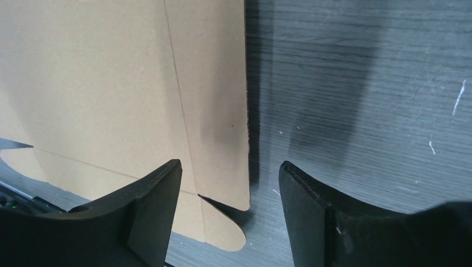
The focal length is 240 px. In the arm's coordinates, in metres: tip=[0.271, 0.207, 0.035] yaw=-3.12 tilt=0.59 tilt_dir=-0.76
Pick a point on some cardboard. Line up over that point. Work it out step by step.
Cardboard: pixel (117, 108)
Where the gripper would land: (243, 147)
Gap right in the picture ≈ -0.118 m
Gap up in the picture ≈ 0.011 m
Picture right, in the arm's axes = (cos(yaw), sin(yaw)) = (cos(-3.12), sin(-3.12)) = (-1.000, -0.022)
Picture up, in the arm's axes = (-sin(yaw), cos(yaw)) = (0.022, -1.000)
Move = gap right × picture right + gap up × picture up = -0.118 × (-1.000, -0.022) + 0.011 × (0.022, -1.000) = (0.118, -0.008) m
Goal = tip + move = (0.271, 0.207) + (0.118, -0.008) = (0.389, 0.199) m
Distance to move = √(0.118² + (-0.008)²) = 0.118 m
Lined up before the move (within 0.02 m)? 0.118 ≥ 0.02, so no
